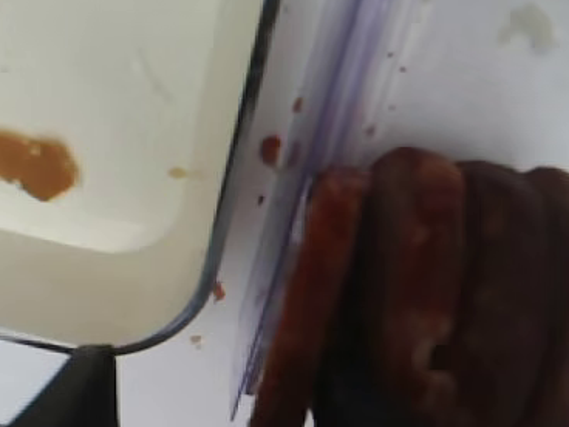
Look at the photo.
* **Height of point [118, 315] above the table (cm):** 2
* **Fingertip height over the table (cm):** 6
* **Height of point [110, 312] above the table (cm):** 2
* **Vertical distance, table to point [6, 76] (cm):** 0
